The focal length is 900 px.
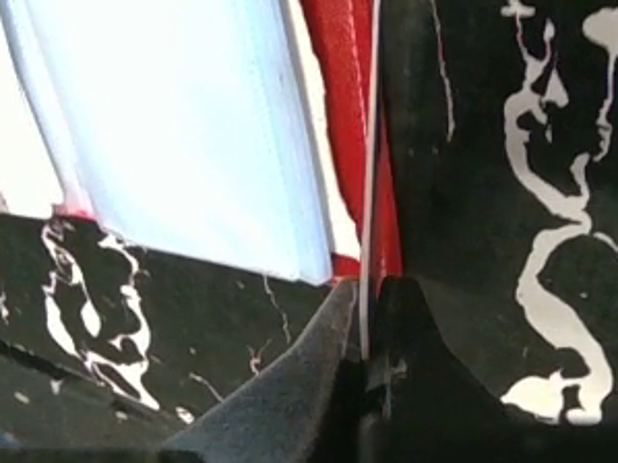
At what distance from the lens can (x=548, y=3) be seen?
0.140m

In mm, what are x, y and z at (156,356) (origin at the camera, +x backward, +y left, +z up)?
(-275, 44, -37)

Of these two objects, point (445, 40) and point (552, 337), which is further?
point (552, 337)

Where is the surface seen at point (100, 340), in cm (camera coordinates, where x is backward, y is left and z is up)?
(-28.6, 6.3, -3.3)

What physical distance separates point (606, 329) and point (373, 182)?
0.060m

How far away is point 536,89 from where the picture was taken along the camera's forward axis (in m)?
0.152

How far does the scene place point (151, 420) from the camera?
0.307 m

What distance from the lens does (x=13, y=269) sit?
0.925 feet

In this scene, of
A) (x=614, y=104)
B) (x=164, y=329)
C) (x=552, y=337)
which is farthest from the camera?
(x=164, y=329)

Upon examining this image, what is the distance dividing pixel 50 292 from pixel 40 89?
95mm

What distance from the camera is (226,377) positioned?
10.39 inches

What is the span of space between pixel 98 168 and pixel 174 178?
22 mm

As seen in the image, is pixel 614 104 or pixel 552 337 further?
pixel 552 337

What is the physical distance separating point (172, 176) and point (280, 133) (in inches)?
1.32

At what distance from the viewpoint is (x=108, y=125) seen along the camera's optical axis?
0.196 m

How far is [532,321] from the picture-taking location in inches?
7.43

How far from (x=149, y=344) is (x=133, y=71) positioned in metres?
0.112

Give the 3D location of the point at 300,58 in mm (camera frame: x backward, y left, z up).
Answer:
(-164, 1, 32)

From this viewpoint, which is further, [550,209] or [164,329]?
[164,329]

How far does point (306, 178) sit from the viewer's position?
178 mm

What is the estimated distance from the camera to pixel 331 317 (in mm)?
122

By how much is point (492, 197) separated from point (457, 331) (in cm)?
4.3

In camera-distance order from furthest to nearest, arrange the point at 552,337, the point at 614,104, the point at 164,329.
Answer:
1. the point at 164,329
2. the point at 552,337
3. the point at 614,104
